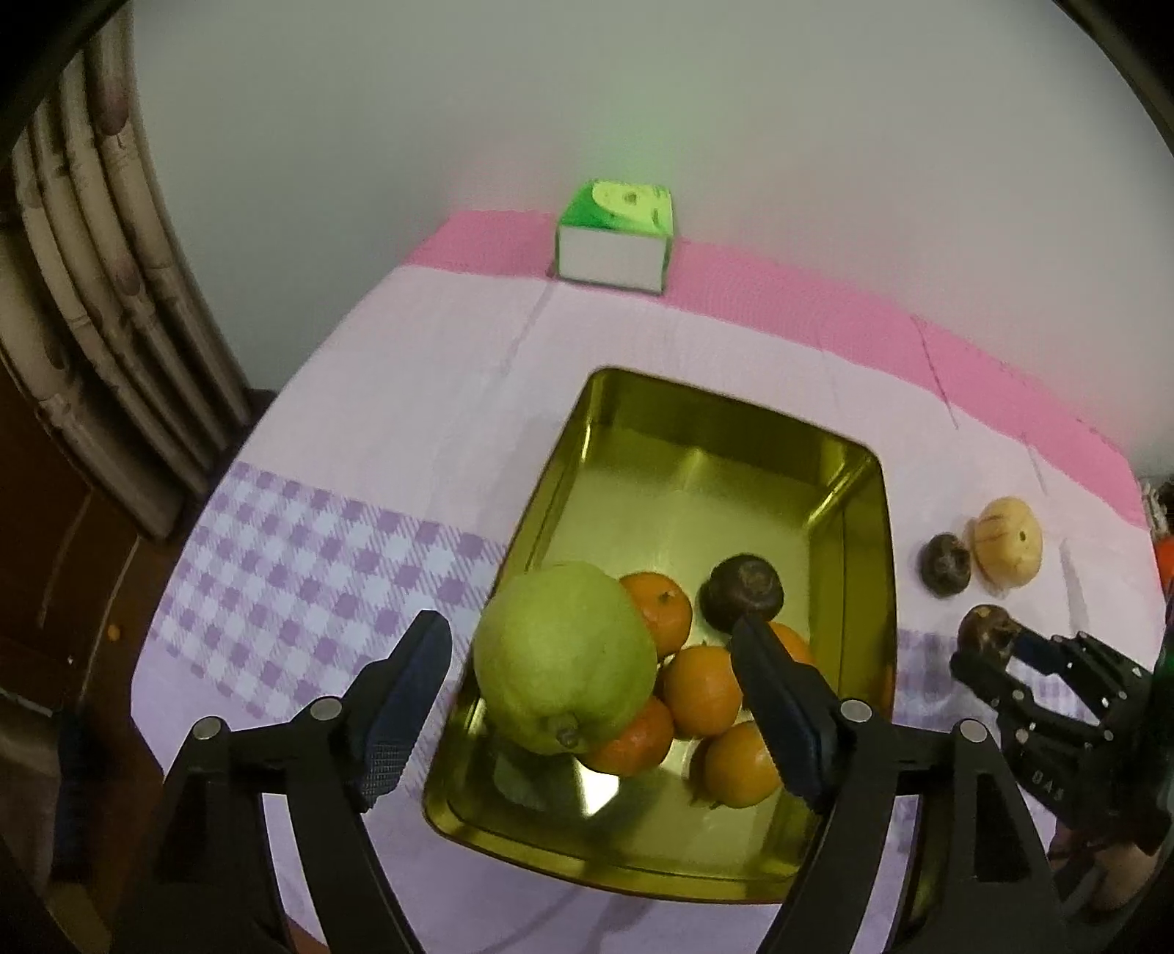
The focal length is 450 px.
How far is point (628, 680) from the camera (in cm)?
13.0
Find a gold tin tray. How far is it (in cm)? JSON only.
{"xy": [670, 478], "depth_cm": 26.0}
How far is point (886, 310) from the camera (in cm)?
40.7
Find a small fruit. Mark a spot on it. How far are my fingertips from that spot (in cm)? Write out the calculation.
Where the fingertips would meet: at (587, 615), depth ~ 13.1 cm
Small fruit: at (658, 597), depth ~ 18.6 cm
Forward = object depth - fingertip depth = 18.6 - 13.1 = 5.5 cm
Right of the fingertips ~ 3.0 cm
Down from the fingertips ~ 0.7 cm
Total distance = sqrt(forward**2 + right**2 + down**2) = sqrt(5.5**2 + 3.0**2 + 0.7**2) = 6.3 cm
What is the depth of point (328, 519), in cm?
22.8
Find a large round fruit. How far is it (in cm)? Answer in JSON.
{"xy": [564, 654], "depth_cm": 12.4}
